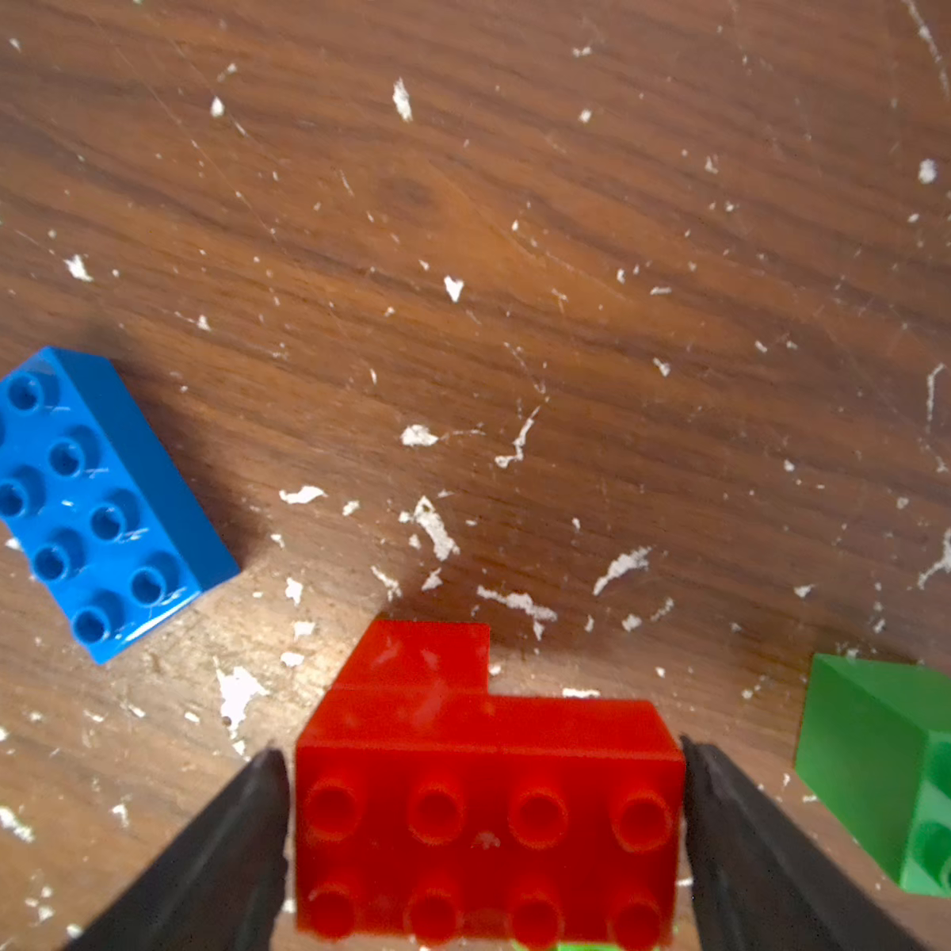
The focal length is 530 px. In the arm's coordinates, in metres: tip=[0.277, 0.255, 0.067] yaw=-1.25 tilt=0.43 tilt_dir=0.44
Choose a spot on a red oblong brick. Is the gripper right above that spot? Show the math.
Red oblong brick: at (490, 823)
Going straight down, the gripper lands at: (471, 783)
Error right in the picture ≈ 0.004 m
Error up in the picture ≈ 0.000 m
Picture right, in the arm's axes = (cos(yaw), sin(yaw)) = (cos(-1.25), sin(-1.25)) = (0.315, -0.949)
Picture up, in the arm's axes = (-sin(yaw), cos(yaw)) = (0.949, 0.315)
Move = error right × picture right + error up × picture up = 0.004 × (0.315, -0.949) + 0.000 × (0.949, 0.315) = (0.001, -0.004) m
Goal = tip + move = (0.277, 0.255) + (0.001, -0.004) = (0.278, 0.251) m
Distance to move = √(0.001² + (-0.004)²) = 0.004 m
Lined up (within 0.02 m)? 0.004 < 0.02, so yes
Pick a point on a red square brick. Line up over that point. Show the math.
Red square brick: at (412, 658)
Going straight down, the gripper lands at: (471, 783)
Error right in the picture ≈ -0.014 m
Error up in the picture ≈ 0.012 m
Picture right, in the arm's axes = (cos(yaw), sin(yaw)) = (cos(-1.25), sin(-1.25)) = (0.315, -0.949)
Picture up, in the arm's axes = (-sin(yaw), cos(yaw)) = (0.949, 0.315)
Move = error right × picture right + error up × picture up = -0.014 × (0.315, -0.949) + 0.012 × (0.949, 0.315) = (0.007, 0.017) m
Goal = tip + move = (0.277, 0.255) + (0.007, 0.017) = (0.284, 0.272) m
Distance to move = √(0.007² + 0.017²) = 0.018 m
Lined up to begin with (within 0.02 m)? 0.018 < 0.02, so yes
